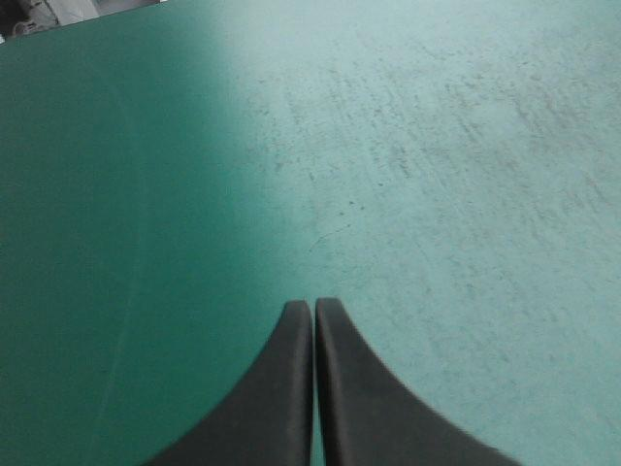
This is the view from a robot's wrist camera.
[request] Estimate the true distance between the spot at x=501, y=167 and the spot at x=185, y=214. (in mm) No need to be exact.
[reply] 260
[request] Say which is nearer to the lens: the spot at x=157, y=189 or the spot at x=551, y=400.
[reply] spot at x=551, y=400
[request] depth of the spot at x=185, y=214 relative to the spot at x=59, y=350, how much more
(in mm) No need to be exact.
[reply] 67
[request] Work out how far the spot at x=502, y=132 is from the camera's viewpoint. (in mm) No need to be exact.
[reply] 410
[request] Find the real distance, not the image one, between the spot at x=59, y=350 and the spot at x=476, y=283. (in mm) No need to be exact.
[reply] 289
